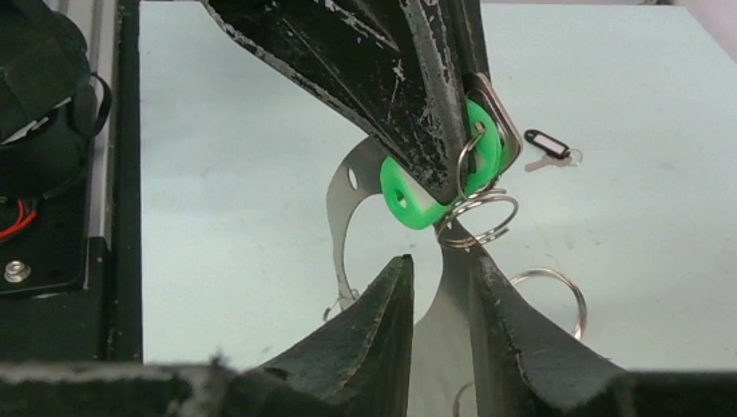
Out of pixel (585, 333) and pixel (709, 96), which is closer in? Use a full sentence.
Depth-wise, of pixel (585, 333) and pixel (709, 96), the nearer is pixel (585, 333).
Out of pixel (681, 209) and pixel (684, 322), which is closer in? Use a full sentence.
Depth-wise, of pixel (681, 209) and pixel (684, 322), the nearer is pixel (684, 322).
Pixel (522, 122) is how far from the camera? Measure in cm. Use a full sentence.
The z-distance from the camera to pixel (522, 122) is 56.7 centimeters.
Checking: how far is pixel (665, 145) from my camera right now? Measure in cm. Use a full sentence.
In camera coordinates, pixel (665, 145) has a depth of 57.2 centimeters.
